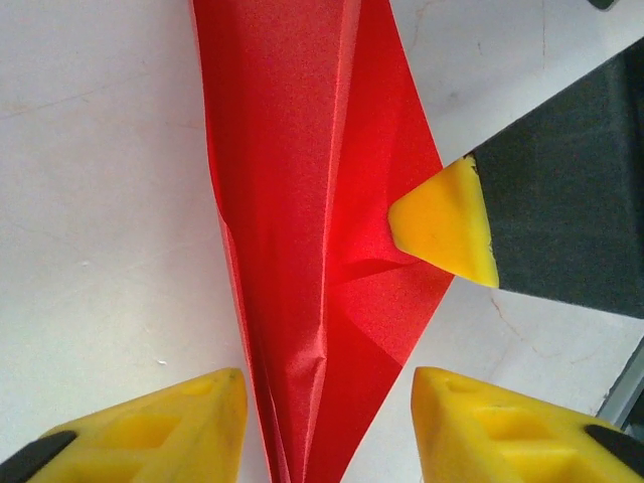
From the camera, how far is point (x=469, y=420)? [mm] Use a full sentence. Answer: The z-distance from the camera to point (x=469, y=420) is 67 millimeters.
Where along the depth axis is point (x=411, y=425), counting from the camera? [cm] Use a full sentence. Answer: Point (x=411, y=425) appears at a camera distance of 17.1 centimeters.
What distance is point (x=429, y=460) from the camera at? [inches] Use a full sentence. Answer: The distance from the camera to point (x=429, y=460) is 3.2 inches.
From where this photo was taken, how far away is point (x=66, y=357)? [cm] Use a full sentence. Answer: In camera coordinates, point (x=66, y=357) has a depth of 10.6 centimeters.
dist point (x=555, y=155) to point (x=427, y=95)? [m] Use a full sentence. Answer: Going straight from point (x=555, y=155) to point (x=427, y=95) covers 0.105 meters.
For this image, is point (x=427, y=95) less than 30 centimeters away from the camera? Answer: Yes.
